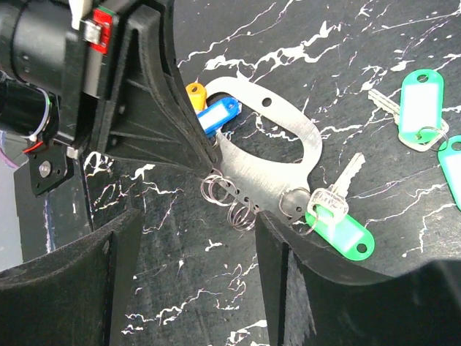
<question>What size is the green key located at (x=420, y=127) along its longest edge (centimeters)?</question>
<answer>Around 4.7 cm, longest side.</answer>
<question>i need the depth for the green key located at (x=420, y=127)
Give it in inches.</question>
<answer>7.6 in, roughly.</answer>
